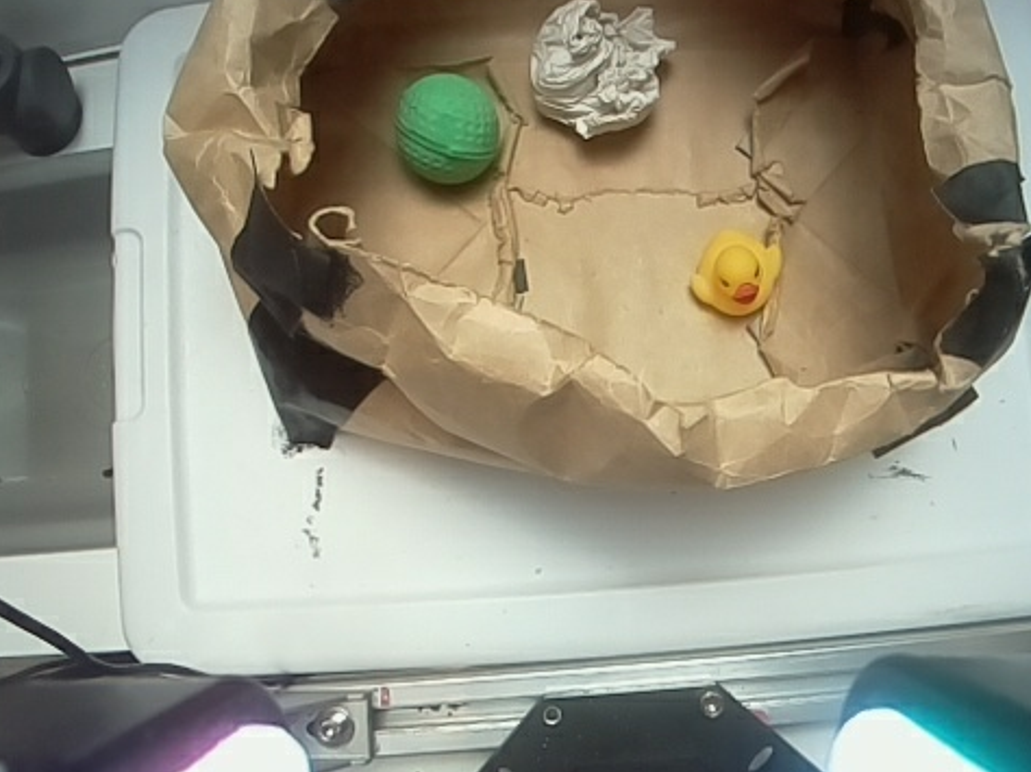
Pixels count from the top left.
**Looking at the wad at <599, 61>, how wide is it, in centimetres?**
Around 5.2 cm, I'd say.

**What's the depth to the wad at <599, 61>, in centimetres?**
The depth is 27.5 cm.

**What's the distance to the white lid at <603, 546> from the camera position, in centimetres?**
Around 28.6 cm.

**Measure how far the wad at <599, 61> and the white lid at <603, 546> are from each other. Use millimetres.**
About 191 mm apart.

